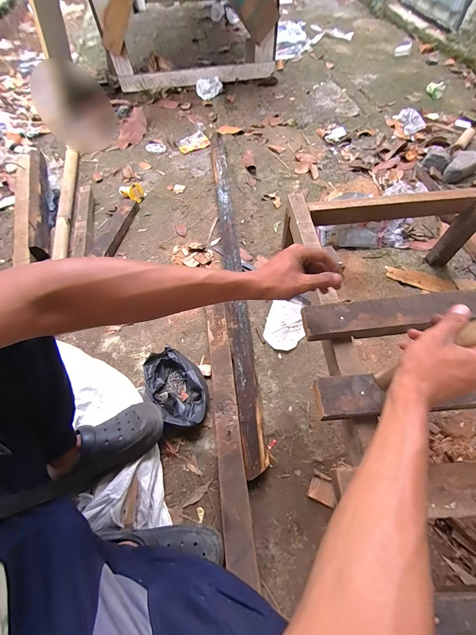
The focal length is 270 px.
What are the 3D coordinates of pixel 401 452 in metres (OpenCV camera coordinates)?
(0.144, 0.120, 0.240)

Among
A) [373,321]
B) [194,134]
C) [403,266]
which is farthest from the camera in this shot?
[194,134]

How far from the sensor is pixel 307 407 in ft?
2.315

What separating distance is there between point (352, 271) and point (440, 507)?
28.78 inches

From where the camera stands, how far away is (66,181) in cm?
118.4

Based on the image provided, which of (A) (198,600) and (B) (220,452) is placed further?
(B) (220,452)

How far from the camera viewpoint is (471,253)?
36.90 inches

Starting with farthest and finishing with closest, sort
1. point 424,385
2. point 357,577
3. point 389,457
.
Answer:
point 424,385, point 389,457, point 357,577

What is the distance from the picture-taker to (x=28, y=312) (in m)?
0.240

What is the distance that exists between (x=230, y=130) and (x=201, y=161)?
291 mm

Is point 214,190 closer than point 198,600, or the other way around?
point 198,600

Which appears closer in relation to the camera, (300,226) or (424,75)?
(300,226)

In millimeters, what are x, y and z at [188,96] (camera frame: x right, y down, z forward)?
(-313, -1395, 1713)

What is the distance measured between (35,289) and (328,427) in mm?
676

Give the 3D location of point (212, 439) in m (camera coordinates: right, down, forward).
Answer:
(-0.065, 0.305, 0.677)

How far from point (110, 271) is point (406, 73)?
8.278 ft

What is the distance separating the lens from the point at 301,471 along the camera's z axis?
0.638m

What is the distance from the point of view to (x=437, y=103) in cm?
149.0

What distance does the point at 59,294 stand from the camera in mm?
253

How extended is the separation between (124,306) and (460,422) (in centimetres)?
81.9

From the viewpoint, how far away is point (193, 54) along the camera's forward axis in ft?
6.679

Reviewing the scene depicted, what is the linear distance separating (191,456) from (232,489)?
0.131m

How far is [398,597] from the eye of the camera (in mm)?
170
